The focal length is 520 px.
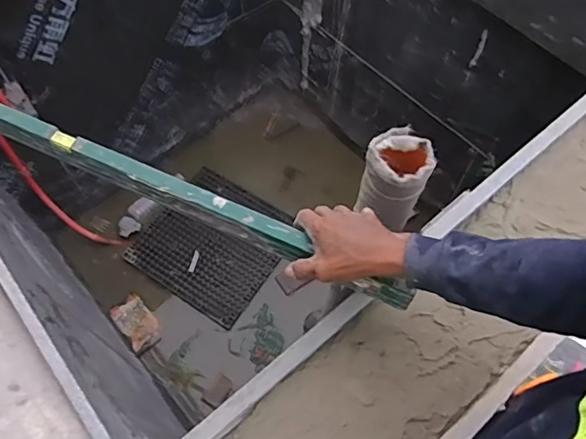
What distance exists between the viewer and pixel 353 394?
630 millimetres

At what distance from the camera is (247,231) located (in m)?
0.645

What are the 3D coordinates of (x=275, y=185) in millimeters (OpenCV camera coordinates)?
(-74, -144, 2149)

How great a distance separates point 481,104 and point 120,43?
111.1 cm

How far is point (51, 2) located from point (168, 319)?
105.5cm

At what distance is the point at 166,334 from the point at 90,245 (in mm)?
468

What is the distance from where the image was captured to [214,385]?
170.7 centimetres

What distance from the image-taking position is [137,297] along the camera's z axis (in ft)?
6.130

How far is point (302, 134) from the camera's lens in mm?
2183

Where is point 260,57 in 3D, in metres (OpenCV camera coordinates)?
(-0.132, -0.662, 2.103)

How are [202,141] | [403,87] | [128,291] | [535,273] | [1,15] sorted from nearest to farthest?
1. [535,273]
2. [1,15]
3. [403,87]
4. [128,291]
5. [202,141]

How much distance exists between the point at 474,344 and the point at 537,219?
0.705ft

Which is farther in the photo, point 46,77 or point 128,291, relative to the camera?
point 128,291

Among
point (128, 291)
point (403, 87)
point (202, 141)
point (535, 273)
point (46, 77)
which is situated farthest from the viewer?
point (202, 141)

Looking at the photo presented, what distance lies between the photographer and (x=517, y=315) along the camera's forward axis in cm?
49.5

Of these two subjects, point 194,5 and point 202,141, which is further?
point 202,141

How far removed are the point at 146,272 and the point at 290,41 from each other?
3.526 ft

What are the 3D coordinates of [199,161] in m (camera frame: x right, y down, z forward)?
(-0.384, -0.238, 2.117)

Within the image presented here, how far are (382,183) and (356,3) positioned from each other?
3.479 feet

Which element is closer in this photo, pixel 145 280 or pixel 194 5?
pixel 194 5

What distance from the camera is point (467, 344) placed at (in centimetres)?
66.3

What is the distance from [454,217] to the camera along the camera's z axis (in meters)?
0.712

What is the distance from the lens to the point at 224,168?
2.128 metres
